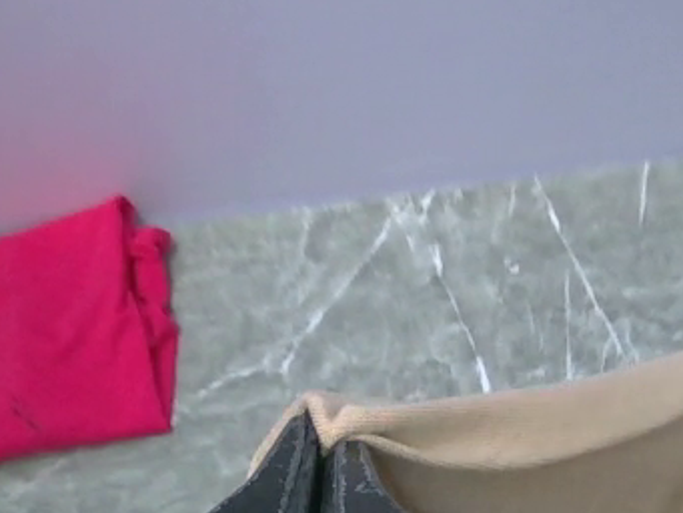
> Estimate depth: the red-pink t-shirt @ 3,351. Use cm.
approx. 58.1 centimeters
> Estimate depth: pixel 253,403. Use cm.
approx. 56.0 centimeters
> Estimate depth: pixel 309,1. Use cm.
approx. 53.6 centimeters
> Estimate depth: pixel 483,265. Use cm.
approx. 60.8 centimeters
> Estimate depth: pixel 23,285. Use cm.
approx. 62.3 centimeters
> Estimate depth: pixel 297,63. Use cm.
approx. 57.2 centimeters
